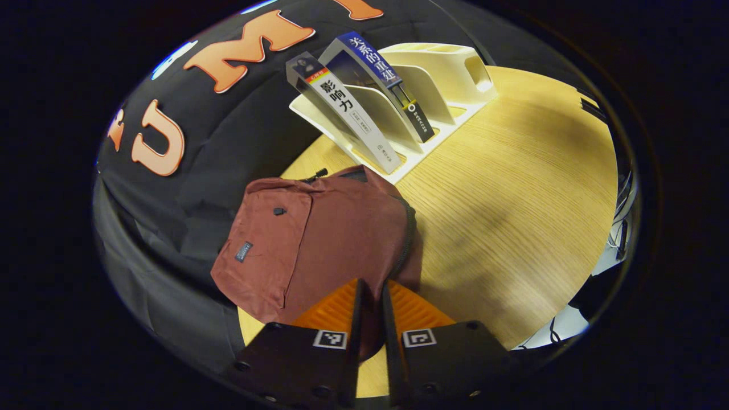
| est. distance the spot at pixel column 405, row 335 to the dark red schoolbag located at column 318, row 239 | 0.186 m |
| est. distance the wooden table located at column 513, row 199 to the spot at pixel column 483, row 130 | 0.135 m |
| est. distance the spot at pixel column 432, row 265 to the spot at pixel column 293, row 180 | 0.270 m |
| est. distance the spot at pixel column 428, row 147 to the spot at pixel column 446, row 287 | 0.217 m |
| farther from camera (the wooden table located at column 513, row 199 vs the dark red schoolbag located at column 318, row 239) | The dark red schoolbag |
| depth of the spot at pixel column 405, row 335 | 0.062 m |
